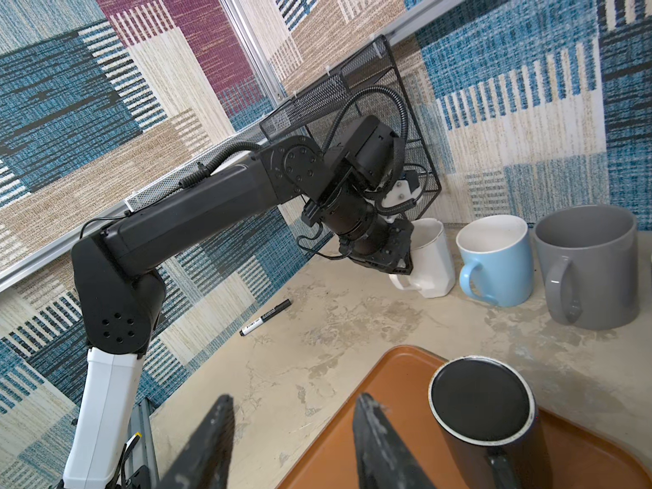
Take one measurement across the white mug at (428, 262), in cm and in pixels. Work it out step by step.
True size: about 10.5 cm
Opposite edges: (417, 290), (444, 228)
Size in the image = sqrt((444 - 417)^2 + (290 - 228)^2) = 68 px
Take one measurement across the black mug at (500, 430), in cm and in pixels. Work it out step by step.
True size: about 7.4 cm
Opposite edges: (451, 453), (538, 413)
Size in the image = sqrt((538 - 451)^2 + (453 - 413)^2) = 96 px
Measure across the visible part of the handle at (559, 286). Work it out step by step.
True size: about 6.8 cm
Opposite edges: (554, 263), (568, 325)
Size in the image = sqrt((568 - 554)^2 + (325 - 263)^2) = 64 px
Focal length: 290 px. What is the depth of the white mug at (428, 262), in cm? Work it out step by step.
Distance = focal length * true size / size in the image = 290 * 10.5 / 68 = 44.8 cm
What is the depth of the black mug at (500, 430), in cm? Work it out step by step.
Distance = focal length * true size / size in the image = 290 * 7.4 / 96 = 22.4 cm
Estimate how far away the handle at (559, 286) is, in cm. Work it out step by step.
Distance = focal length * true size / size in the image = 290 * 6.8 / 64 = 30.8 cm
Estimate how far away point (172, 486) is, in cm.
5.9
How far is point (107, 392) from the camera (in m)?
0.336
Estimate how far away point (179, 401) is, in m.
0.638
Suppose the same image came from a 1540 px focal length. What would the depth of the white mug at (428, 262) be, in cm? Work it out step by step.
Distance = focal length * true size / size in the image = 1540 * 10.5 / 68 = 237.8 cm
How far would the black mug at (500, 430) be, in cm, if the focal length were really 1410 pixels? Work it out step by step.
Distance = focal length * true size / size in the image = 1410 * 7.4 / 96 = 108.7 cm
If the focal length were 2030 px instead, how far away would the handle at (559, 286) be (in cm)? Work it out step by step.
Distance = focal length * true size / size in the image = 2030 * 6.8 / 64 = 215.7 cm
